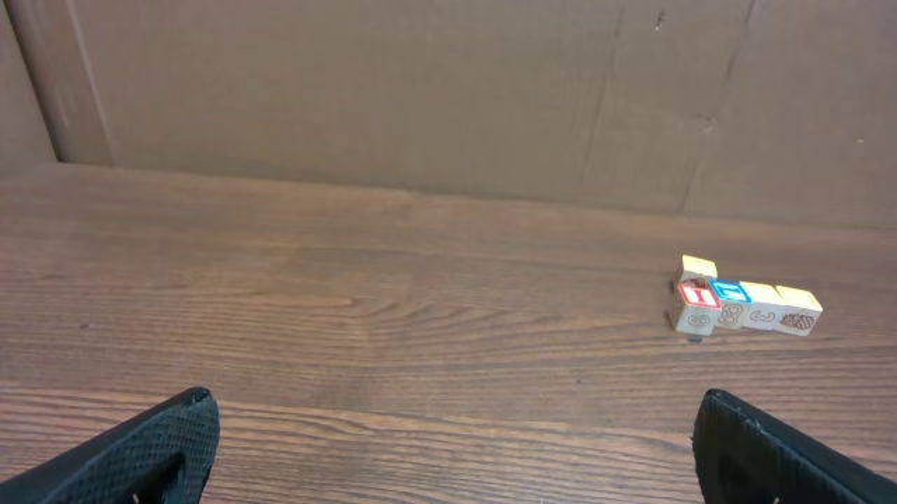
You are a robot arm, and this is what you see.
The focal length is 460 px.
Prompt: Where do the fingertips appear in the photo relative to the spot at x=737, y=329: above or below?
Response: below

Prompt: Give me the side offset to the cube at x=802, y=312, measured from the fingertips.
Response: 307 mm to the right

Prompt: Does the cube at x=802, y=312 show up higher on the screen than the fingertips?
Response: yes

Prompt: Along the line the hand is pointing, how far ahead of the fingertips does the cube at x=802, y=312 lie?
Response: about 260 mm

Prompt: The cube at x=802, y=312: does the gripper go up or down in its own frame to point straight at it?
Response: down

